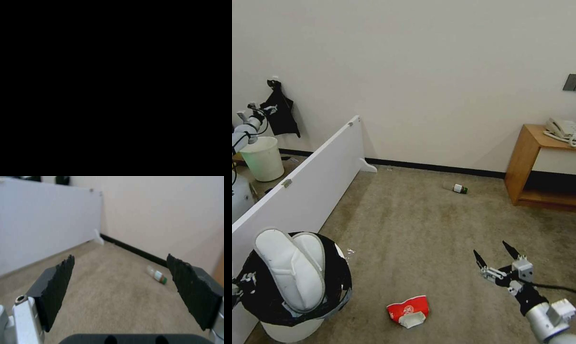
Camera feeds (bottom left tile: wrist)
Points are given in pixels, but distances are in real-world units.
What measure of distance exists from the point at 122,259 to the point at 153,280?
0.320 m

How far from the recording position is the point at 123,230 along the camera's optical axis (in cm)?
121.5

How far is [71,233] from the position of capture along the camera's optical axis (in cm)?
102.0

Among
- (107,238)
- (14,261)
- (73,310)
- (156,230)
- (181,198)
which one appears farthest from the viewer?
(107,238)

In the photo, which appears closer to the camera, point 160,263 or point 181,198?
point 181,198

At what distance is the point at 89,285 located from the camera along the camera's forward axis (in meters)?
0.734

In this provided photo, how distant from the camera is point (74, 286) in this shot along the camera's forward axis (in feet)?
2.327

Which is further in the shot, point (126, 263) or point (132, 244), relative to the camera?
point (132, 244)

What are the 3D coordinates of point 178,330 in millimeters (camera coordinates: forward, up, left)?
(575, -269, -337)

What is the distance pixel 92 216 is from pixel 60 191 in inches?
16.29

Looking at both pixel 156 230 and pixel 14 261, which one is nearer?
pixel 14 261

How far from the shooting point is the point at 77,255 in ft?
3.289

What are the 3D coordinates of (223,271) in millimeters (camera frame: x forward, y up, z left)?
(719, -53, -707)

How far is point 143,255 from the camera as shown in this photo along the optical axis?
45.25 inches

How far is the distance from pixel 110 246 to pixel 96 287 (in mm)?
599

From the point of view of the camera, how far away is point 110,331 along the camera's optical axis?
1.713 feet

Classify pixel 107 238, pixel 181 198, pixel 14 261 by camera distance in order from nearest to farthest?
pixel 14 261 → pixel 181 198 → pixel 107 238

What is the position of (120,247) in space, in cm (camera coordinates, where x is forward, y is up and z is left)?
(126.6, 10.3, -9.0)

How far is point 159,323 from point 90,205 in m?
0.975

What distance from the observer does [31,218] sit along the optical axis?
0.721 meters

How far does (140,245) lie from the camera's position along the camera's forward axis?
1.151m

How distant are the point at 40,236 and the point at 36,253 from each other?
9.5 cm

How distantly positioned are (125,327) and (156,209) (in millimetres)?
793
